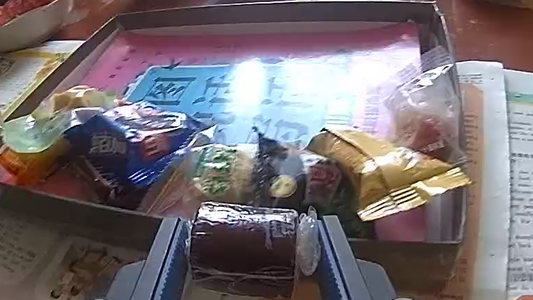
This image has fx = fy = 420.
Q: What distance is the dark roll at x=240, y=247 from the camera at (cm)?
A: 10.6 cm
Q: Can you estimate how wide the dark roll at x=240, y=247 actually is (cm)?
A: 2.8 cm
